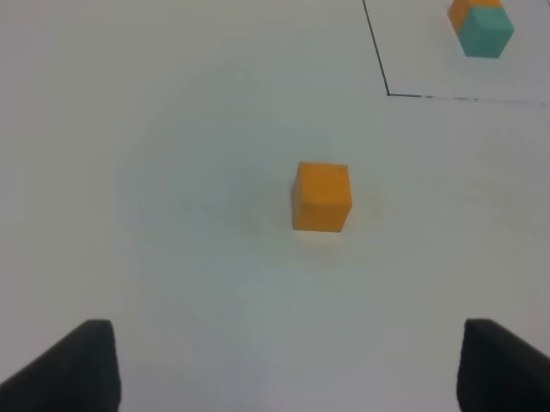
1. Please report the distance between the lens and the spot at <207, 237>. Measure in m.
Looks like 0.402 metres.
2. Could you estimate how far the spot at <509, 253> is from the camera (m)?
0.433 metres from the camera.
3. Let me know the depth of the spot at <527, 71>. Measure in m.
Looks like 0.584 metres.
4. Can you measure the spot at <45, 218> to the spot at <266, 39> (m)?
Straight line: 0.296 metres.
5. Compare the depth of the spot at <131, 272> and the spot at <266, 39>; which is closer to the camera?
It looks like the spot at <131, 272> is nearer.
